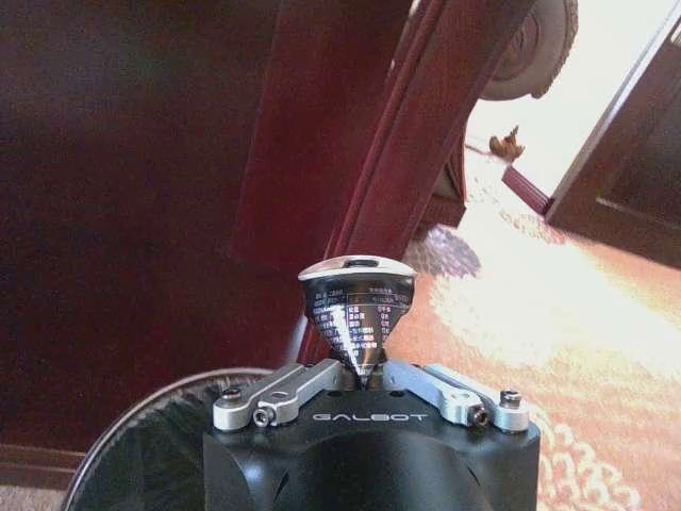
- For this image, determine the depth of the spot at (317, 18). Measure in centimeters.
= 60.6
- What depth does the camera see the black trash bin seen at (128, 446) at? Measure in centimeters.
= 29.2
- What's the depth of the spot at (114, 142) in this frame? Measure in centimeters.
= 67.8
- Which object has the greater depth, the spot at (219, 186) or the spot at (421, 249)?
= spot at (421, 249)
